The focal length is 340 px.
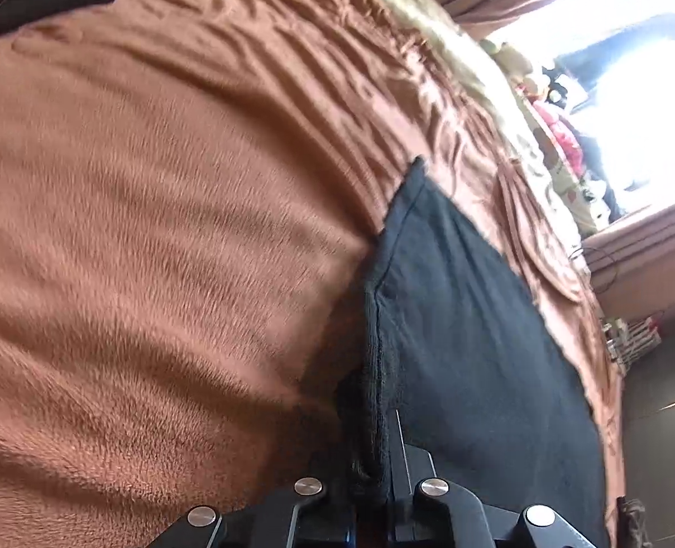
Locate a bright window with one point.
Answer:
[673, 54]

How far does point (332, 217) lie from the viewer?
20.8 cm

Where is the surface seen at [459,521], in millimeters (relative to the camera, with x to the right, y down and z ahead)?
(25, 51, 55)

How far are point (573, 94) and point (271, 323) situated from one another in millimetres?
2507

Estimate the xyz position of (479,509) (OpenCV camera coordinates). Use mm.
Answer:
(31, 51, 58)

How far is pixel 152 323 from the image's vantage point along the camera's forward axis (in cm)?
10.6

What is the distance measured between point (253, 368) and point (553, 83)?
2317 millimetres

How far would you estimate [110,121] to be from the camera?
0.133 metres

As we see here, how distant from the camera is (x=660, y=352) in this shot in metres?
1.294

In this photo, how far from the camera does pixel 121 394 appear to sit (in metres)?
0.088

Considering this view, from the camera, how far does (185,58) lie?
18.3 centimetres

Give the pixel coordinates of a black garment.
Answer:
(476, 342)

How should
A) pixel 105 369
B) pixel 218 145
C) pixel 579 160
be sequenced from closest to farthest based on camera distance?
pixel 105 369 < pixel 218 145 < pixel 579 160

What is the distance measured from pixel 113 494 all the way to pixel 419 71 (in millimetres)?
744

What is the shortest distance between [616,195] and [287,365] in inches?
85.75

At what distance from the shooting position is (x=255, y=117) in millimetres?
206

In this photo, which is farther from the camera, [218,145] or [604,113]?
[604,113]

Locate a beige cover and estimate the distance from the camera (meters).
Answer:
(463, 63), 0.783 meters

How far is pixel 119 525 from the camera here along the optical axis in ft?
0.214

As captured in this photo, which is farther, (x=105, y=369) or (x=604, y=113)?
(x=604, y=113)

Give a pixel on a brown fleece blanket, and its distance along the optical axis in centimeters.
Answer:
[111,275], 10.6 centimeters
